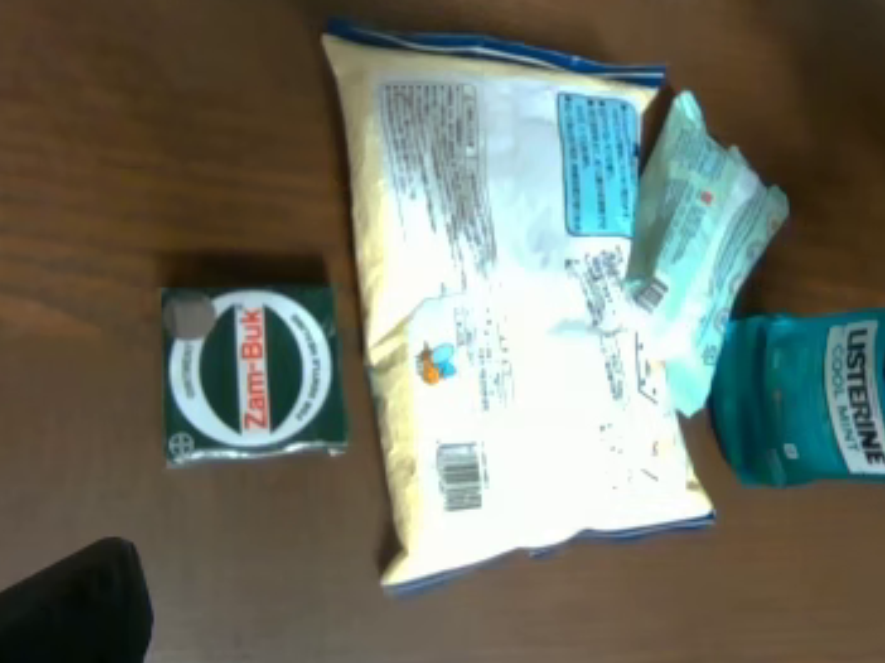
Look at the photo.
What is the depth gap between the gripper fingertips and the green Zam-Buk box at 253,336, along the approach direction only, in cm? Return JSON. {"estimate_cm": 18.7}
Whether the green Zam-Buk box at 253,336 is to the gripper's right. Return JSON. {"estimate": false}
